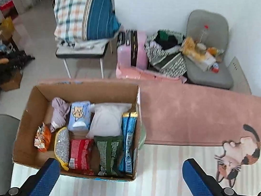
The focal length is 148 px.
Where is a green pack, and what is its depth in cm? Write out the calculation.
Location: (110, 156)
Edge pixels: (108, 136), (110, 177)
Size in the image = √((110 − 108)² + (177 − 136)²) = 41 px
True size ≈ 10.9 cm
Depth = focal length × true size ÷ size in the image = 148 × 10.9 ÷ 41 = 39.3 cm
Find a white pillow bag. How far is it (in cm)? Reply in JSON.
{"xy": [108, 120], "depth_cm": 40.5}
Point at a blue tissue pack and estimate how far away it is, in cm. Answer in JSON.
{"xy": [80, 115], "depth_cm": 45.2}
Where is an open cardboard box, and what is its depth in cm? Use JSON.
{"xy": [25, 120], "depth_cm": 38.7}
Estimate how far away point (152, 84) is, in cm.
53.2
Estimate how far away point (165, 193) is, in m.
0.372
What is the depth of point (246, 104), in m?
0.482
